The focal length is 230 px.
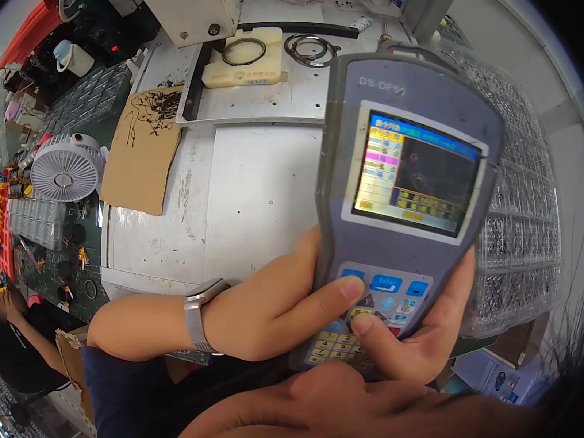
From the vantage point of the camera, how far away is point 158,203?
0.700 ft

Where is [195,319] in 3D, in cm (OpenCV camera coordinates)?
(-6.5, 6.9, 13.2)

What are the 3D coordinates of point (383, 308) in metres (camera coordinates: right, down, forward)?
(0.059, 0.055, 0.127)

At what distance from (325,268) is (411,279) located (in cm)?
5.3

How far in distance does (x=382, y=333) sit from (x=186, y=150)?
0.250 meters

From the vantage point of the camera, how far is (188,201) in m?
0.219

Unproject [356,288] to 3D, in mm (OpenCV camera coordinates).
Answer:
(36, 38, 117)

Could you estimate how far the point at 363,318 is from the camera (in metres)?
0.126

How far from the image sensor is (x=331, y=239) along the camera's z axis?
11.7 cm

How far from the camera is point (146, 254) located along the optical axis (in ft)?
0.696

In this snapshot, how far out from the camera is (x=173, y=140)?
0.216 m

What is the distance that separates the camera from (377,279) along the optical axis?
0.395 feet

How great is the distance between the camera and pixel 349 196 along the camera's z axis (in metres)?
0.105

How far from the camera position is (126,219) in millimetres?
215
